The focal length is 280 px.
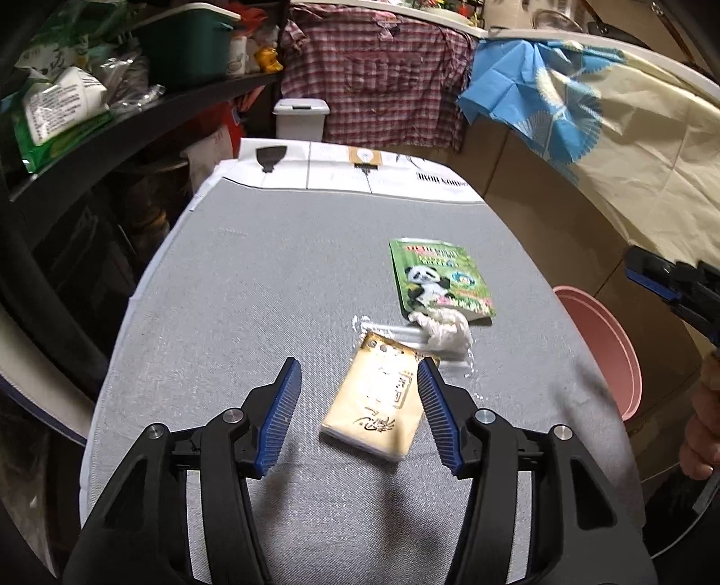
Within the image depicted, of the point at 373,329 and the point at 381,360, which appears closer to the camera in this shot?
the point at 381,360

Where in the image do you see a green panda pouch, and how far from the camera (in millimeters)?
(439, 279), 256 millimeters

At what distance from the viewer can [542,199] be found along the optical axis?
2.083 feet

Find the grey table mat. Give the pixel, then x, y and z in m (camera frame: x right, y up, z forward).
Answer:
(252, 292), at (-0.093, 0.000, 0.229)

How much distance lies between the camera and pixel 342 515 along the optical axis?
12.3cm

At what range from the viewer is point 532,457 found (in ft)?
0.20

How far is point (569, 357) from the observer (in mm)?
223

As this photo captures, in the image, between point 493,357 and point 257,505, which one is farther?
point 493,357

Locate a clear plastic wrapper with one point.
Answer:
[387, 329]

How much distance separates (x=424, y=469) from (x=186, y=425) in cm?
15.8

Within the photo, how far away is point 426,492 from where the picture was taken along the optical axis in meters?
0.14

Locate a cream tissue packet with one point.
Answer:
(378, 401)

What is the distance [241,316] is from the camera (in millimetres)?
210

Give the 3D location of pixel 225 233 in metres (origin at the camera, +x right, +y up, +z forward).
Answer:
(-0.147, 0.065, 0.273)

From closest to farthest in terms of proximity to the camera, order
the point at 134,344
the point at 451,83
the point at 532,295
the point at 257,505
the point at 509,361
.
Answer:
the point at 257,505
the point at 134,344
the point at 509,361
the point at 532,295
the point at 451,83

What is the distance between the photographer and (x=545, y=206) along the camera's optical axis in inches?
24.87

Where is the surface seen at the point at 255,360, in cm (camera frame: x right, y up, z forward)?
(-7.6, -4.9, 18.7)

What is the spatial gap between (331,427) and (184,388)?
10.7cm

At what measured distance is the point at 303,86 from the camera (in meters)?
0.87

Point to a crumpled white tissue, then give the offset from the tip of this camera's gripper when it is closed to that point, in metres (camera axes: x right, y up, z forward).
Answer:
[443, 331], offset (0.066, 0.005, 0.079)

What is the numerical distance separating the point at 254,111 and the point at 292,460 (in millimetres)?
1131

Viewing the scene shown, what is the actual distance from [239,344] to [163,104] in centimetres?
29.2
